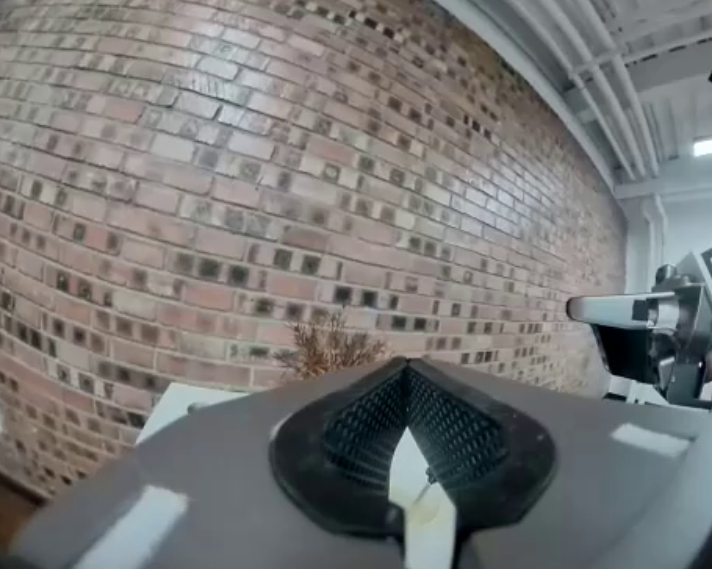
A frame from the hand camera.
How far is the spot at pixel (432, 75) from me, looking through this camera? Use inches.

24.7 in

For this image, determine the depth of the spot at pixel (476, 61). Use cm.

68.3 cm

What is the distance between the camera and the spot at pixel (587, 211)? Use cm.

115.0 cm

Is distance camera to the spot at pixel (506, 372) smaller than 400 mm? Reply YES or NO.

NO

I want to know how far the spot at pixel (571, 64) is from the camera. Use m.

0.631 m

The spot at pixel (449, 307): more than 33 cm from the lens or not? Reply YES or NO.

YES

